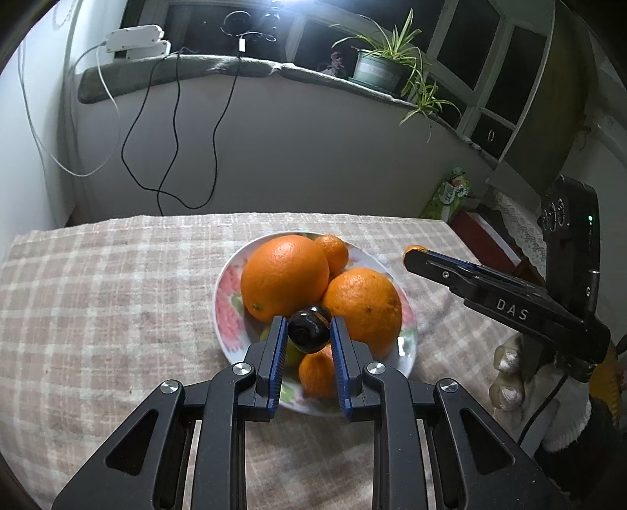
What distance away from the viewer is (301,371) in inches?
5.49

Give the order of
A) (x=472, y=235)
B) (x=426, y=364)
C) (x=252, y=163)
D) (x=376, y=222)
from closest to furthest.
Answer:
1. (x=426, y=364)
2. (x=376, y=222)
3. (x=252, y=163)
4. (x=472, y=235)

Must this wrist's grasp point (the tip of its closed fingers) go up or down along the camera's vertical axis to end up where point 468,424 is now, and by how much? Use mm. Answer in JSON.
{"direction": "down", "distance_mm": 16}

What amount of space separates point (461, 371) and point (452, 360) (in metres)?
0.018

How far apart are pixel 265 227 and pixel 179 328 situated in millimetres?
164

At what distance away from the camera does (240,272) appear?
0.659 feet

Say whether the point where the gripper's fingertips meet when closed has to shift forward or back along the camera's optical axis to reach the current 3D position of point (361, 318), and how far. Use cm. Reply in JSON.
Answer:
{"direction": "forward", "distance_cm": 2.6}

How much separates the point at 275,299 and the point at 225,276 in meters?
0.054

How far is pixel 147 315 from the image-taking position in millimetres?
170

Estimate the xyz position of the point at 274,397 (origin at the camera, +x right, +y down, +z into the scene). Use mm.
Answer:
(-12, 47, 73)

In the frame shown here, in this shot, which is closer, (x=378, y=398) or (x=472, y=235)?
(x=378, y=398)

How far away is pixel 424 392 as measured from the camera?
6.9 centimetres

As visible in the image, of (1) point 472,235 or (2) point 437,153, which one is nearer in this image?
(2) point 437,153

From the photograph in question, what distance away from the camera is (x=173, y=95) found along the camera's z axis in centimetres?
32.2

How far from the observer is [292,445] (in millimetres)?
134

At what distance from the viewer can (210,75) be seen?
329 millimetres

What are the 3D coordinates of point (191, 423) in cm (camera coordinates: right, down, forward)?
(-4.2, 5.8, 6.4)

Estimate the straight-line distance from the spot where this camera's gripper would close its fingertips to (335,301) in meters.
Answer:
0.041

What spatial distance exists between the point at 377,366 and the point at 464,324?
0.881ft

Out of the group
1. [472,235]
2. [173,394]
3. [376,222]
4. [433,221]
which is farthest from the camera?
[472,235]

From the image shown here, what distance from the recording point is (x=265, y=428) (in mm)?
140

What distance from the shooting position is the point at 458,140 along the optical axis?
0.674 meters

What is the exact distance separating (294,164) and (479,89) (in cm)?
202.2

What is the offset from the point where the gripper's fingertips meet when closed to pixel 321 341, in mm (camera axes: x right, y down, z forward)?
(7, 6, -12)

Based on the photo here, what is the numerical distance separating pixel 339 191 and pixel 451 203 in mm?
470

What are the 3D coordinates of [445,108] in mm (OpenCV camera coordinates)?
(1062, -1188, 1373)

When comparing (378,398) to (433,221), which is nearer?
(378,398)
